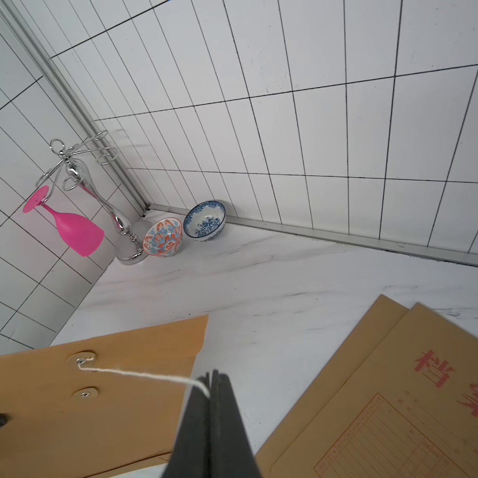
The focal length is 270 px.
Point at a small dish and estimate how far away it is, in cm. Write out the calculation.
Location: (203, 221)
Endpoints: (183, 220), (225, 220)
Apparent size = 225 − 183 = 42 px
Actual size ≈ 11.2 cm
Depth = focal length × actual size / apparent size = 270 × 11.2 / 42 = 72.0 cm
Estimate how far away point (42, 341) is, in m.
0.782
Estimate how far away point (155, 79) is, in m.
0.540
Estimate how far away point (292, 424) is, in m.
0.413
